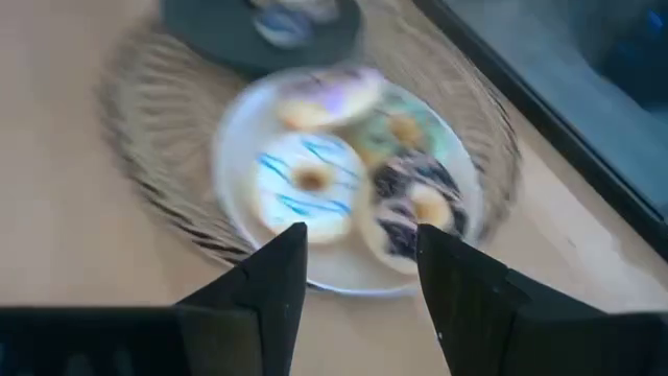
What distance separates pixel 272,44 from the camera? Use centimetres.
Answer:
32.9
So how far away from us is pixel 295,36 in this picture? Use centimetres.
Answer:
32.6
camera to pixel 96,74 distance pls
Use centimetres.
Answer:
27.5
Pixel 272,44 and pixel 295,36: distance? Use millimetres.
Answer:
24
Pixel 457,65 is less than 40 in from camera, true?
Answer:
Yep
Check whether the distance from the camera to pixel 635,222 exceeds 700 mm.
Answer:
Nope
